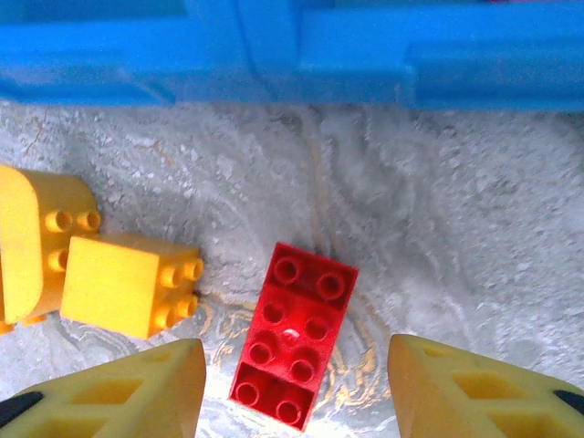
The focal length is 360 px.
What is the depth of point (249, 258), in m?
0.153
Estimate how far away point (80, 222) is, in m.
0.154
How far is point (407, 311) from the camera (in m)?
0.139
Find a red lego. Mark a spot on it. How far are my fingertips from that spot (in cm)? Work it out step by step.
Where the fingertips would meet: pixel (297, 354), depth ≈ 9.3 cm
Red lego: pixel (301, 309), depth ≈ 12.8 cm
Ahead = object depth - fingertip depth = 12.8 - 9.3 = 3.5 cm
Right of the fingertips ≈ 0.2 cm
Down from the fingertips ≈ -0.3 cm
Total distance = sqrt(ahead^2 + right^2 + down^2) = sqrt(3.5^2 + 0.2^2 + (-0.3)^2) = 3.5 cm
